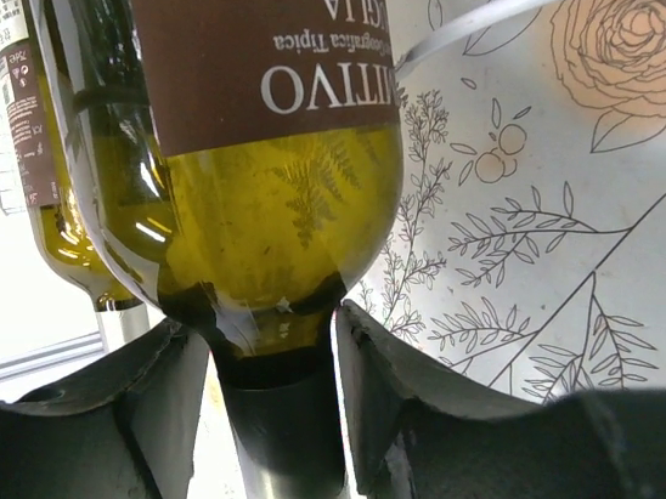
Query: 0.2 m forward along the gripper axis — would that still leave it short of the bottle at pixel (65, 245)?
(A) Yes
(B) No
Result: B
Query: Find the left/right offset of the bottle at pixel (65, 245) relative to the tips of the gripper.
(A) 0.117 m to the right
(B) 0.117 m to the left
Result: B
